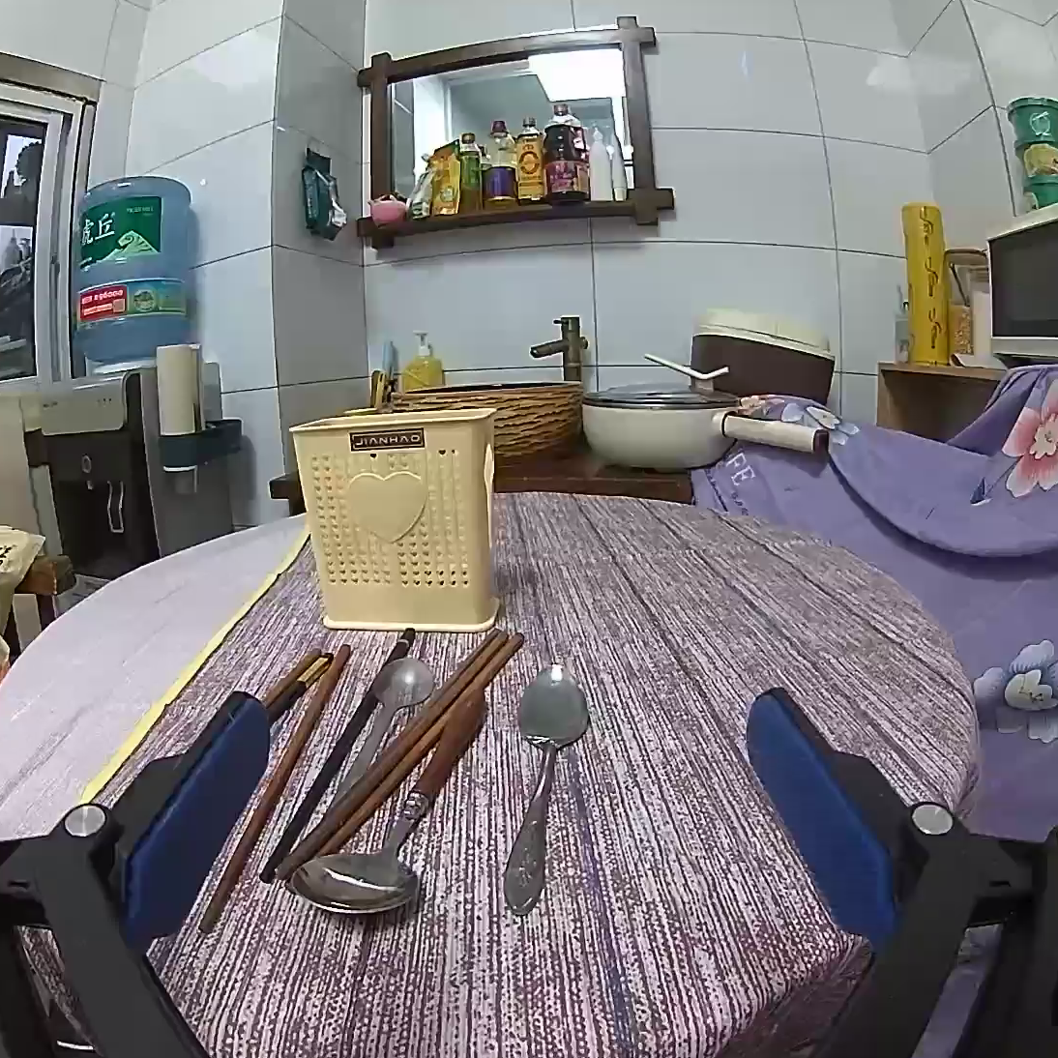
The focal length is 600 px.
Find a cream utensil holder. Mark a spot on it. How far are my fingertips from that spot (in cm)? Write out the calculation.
Where the fingertips would meet: at (510, 684), depth ≈ 12.9 cm
Cream utensil holder: at (396, 487), depth ≈ 40.3 cm
Forward = object depth − fingertip depth = 40.3 − 12.9 = 27.4 cm
Right of the fingertips ≈ -7.6 cm
Down from the fingertips ≈ -5.9 cm
Total distance = √(forward² + right² + down²) = √(27.4² + (-7.6)² + (-5.9)²) = 29.0 cm
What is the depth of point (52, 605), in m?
0.596
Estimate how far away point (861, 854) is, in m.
0.062
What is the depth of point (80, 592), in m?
1.060
